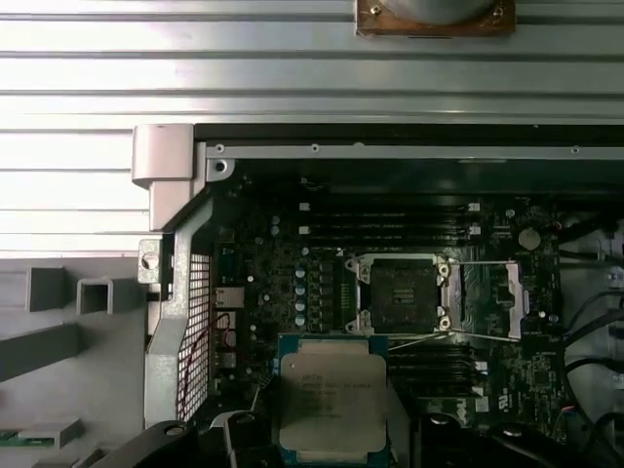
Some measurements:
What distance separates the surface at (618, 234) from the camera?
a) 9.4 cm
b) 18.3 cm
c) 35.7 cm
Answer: c) 35.7 cm
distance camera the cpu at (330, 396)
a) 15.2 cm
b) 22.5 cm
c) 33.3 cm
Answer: a) 15.2 cm
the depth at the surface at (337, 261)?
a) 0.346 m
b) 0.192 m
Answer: a) 0.346 m
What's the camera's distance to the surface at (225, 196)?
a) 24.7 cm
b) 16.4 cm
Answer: a) 24.7 cm
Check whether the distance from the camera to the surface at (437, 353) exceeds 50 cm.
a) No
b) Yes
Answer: a) No
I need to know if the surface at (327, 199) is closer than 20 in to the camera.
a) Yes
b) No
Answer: a) Yes
